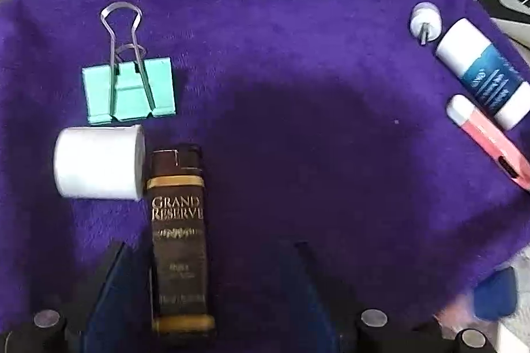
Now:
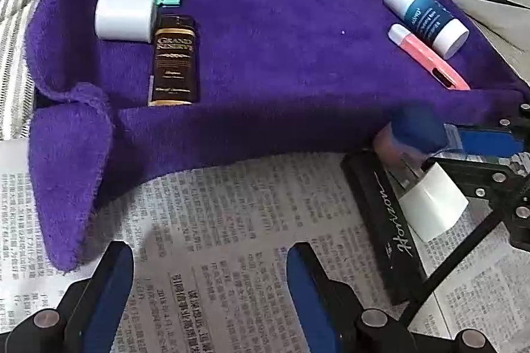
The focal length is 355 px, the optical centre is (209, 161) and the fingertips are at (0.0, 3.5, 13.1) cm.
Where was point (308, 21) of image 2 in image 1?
[351, 112]
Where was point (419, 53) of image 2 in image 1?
[483, 137]
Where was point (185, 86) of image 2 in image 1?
[198, 289]
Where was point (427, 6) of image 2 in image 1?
[493, 66]
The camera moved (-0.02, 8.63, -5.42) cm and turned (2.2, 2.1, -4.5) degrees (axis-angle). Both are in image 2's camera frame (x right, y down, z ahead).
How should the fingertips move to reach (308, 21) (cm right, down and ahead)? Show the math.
Match in image 1: (351, 112)
Lens distortion: too large to triangulate
Depth by eye ≈ 23.3 cm
Right of the camera ≈ 7.1 cm
Down from the camera ≈ -10.1 cm
Offset = (right, down, depth) − fingertips = (7.1, -10.1, 23.3) − (0.0, 3.5, 13.1) = (7.1, -13.6, 10.2) cm
Is that point where the fingertips would close? no
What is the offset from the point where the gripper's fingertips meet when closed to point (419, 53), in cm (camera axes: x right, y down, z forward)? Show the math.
Match in image 1: (483, 137)
Lens distortion: too large to triangulate
Depth by eye ≈ 22.4 cm
Right of the camera ≈ 15.8 cm
Down from the camera ≈ -8.1 cm
Offset = (right, down, depth) − fingertips = (15.8, -8.1, 22.4) − (0.0, 3.5, 13.1) = (15.8, -11.6, 9.3) cm
Is that point where the fingertips would close? no
